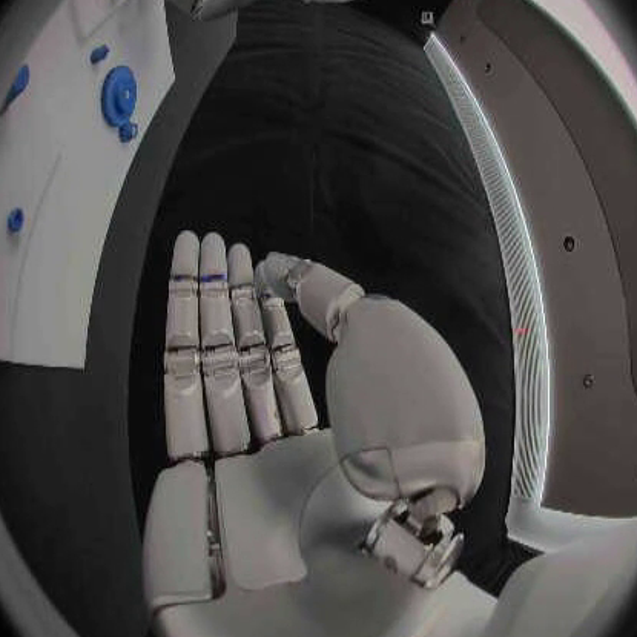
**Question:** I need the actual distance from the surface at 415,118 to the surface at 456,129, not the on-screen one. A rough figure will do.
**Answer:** The real-world distance between the surface at 415,118 and the surface at 456,129 is approximately 22 in.

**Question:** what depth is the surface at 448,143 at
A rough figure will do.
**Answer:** The distance between the lens and the surface at 448,143 is 42 in.

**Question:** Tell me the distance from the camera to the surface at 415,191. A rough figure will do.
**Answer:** The range from the camera to the surface at 415,191 is 34 in.

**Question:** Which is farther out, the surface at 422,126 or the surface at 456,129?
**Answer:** Between the surface at 456,129 and the surface at 422,126, the one that lies farther from the camera is the surface at 456,129.

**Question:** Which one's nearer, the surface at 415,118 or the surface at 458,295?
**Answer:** Of the surface at 415,118 and the surface at 458,295, the shallower in depth is the surface at 458,295.

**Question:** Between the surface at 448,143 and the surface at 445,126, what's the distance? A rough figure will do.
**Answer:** As the crow flies, the surface at 448,143 to the surface at 445,126 is 7 in.

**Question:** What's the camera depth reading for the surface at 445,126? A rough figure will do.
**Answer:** The z-distance from the camera to the surface at 445,126 is 43 in.

